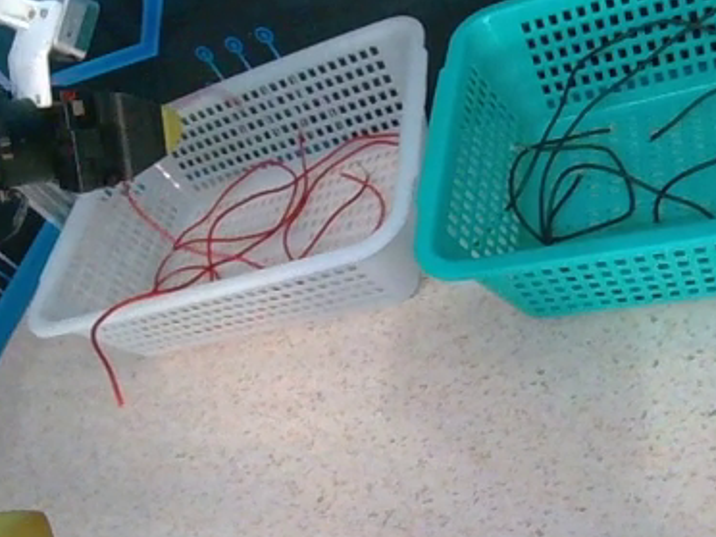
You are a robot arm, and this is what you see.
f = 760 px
[request] So how far away from us is point (626, 216) in this picture?
A. 0.52 m B. 0.30 m C. 0.92 m D. 0.17 m
[reply] A.
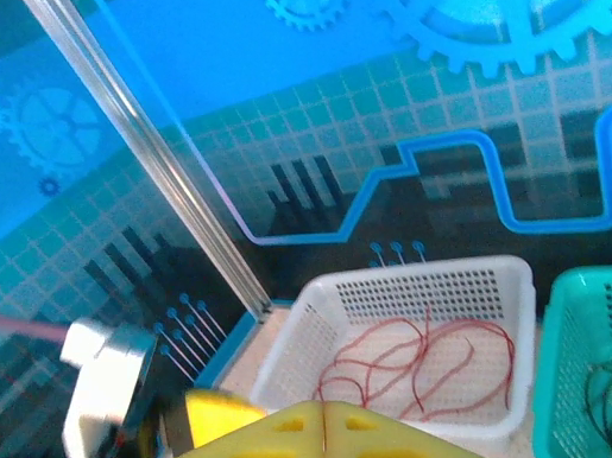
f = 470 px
[request] So how far away from us is point (517, 261) in this picture?
A. 0.59 m B. 0.28 m C. 0.41 m D. 0.20 m
[reply] A.
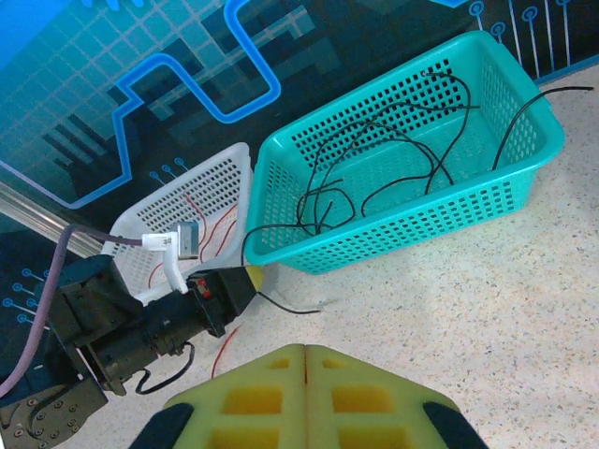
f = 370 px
[request] So how far away from us is point (496, 383) in this picture?
A. 0.18 m B. 0.32 m
[reply] B.
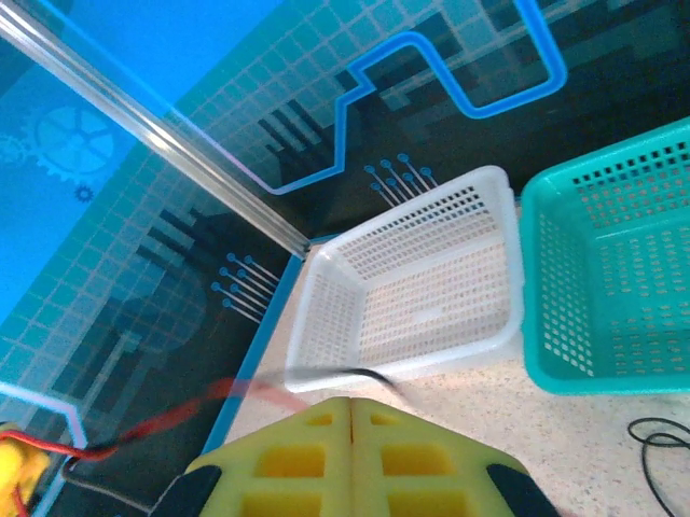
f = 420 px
[request] So how far away from us is point (410, 292) in this picture?
A. 1.45 m B. 0.66 m
[reply] B.
